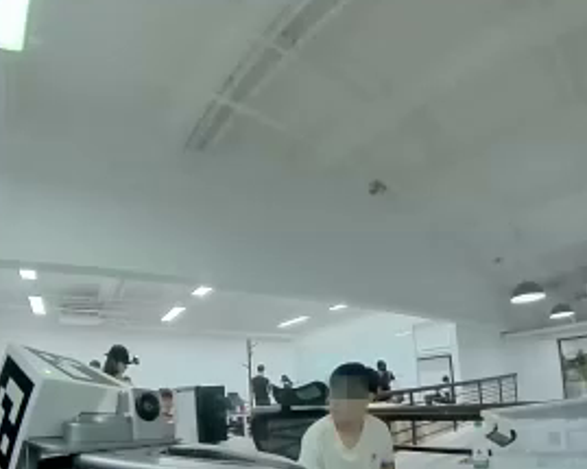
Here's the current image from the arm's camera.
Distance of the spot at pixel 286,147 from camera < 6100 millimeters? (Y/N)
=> Y
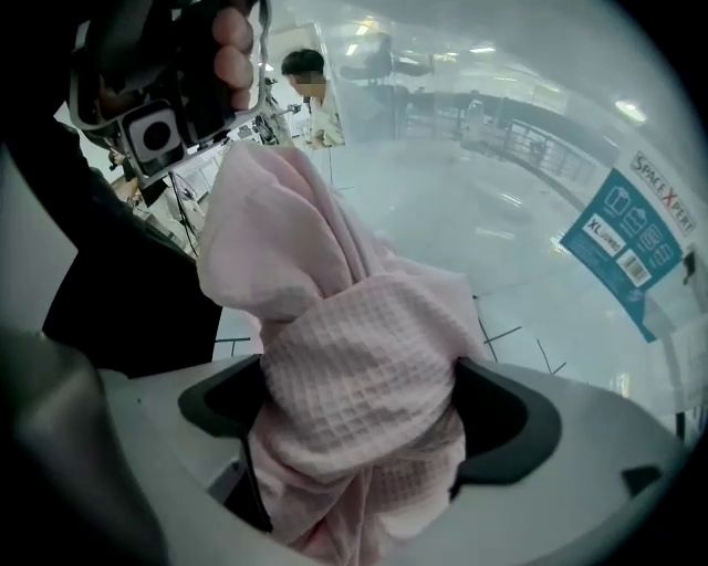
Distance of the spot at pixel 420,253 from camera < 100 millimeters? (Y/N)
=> N
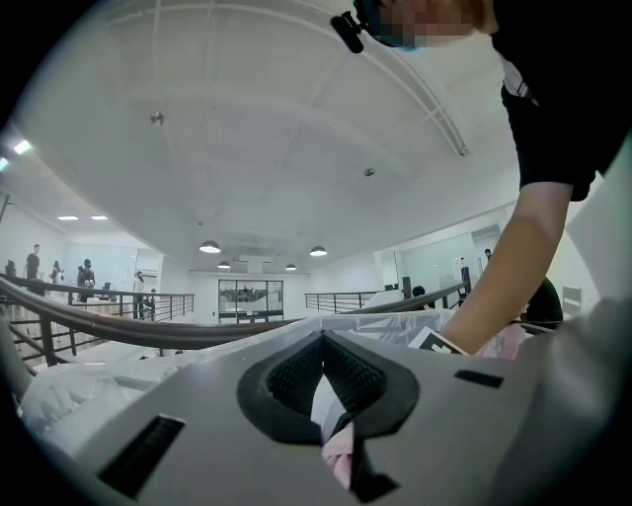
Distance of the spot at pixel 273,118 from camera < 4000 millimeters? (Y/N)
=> Y
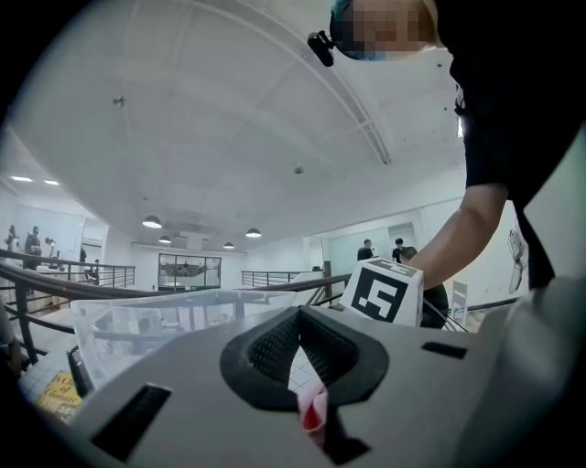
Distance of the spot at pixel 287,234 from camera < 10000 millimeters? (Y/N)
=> Y
